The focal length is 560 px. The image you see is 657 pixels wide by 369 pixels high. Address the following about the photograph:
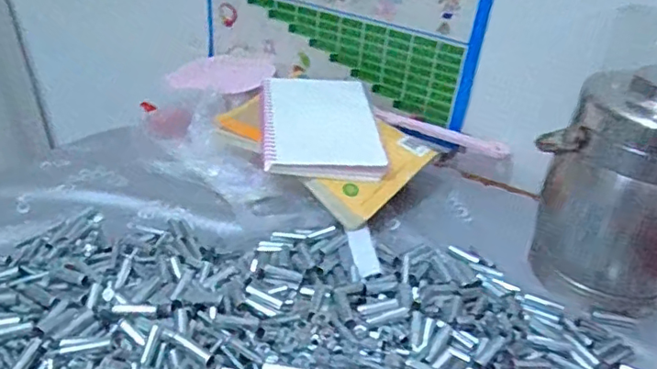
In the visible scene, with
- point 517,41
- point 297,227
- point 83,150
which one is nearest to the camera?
point 297,227

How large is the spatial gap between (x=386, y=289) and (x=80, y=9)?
107.2cm

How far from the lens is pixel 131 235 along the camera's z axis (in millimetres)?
628

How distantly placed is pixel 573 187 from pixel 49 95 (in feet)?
4.100

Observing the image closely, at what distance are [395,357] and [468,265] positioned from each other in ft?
0.657

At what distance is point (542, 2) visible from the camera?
2.277ft

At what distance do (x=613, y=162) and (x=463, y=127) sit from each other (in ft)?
0.909

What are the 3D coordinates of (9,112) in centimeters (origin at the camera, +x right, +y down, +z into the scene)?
(-77.1, -17.4, 134.2)

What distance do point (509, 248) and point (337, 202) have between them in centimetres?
21.7

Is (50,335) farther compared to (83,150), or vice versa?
(83,150)

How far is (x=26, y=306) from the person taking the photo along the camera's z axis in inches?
20.28

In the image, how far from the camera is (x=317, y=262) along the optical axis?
596 millimetres

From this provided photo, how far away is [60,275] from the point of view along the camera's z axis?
0.548 meters

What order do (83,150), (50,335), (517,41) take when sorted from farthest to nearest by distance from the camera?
1. (83,150)
2. (517,41)
3. (50,335)

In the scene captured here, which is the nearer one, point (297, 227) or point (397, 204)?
point (297, 227)

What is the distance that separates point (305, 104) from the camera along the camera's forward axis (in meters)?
0.754

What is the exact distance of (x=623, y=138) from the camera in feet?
1.730

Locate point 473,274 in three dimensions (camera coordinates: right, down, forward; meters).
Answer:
(0.156, 0.098, 0.600)

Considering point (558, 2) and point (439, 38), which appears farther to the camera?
point (439, 38)

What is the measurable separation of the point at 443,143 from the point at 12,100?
1.064 m

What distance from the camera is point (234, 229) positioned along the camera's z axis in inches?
25.75

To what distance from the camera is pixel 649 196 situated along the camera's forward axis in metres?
0.536

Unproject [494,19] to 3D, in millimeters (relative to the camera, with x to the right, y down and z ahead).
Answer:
(215, -214, 721)
